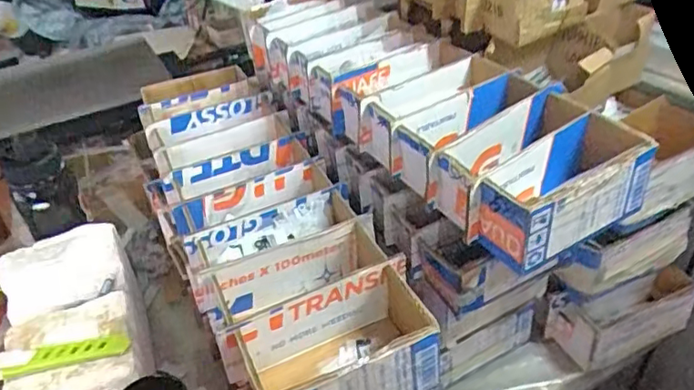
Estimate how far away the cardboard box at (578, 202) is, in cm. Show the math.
Opposite edges: (477, 240), (652, 139)
Actual size ≈ 18.3 cm
Apparent size = √((652 - 477)² + (240 - 139)²) = 202 px
Focal length ≈ 580 px
Depth = focal length · actual size / apparent size = 580 · 18.3 / 202 = 52.5 cm
